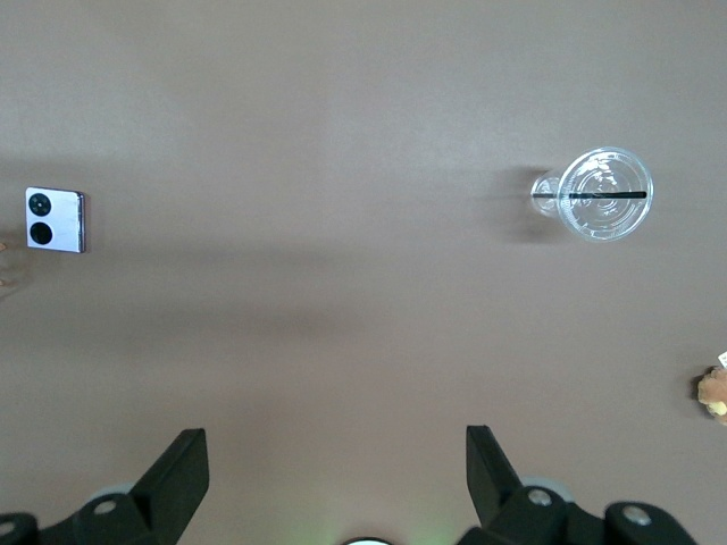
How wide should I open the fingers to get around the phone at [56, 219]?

The phone at [56, 219]: about 8.1 centimetres.

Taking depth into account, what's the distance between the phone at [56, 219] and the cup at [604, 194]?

roughly 69.7 centimetres

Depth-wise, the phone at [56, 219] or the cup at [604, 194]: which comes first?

It looks like the cup is nearer.

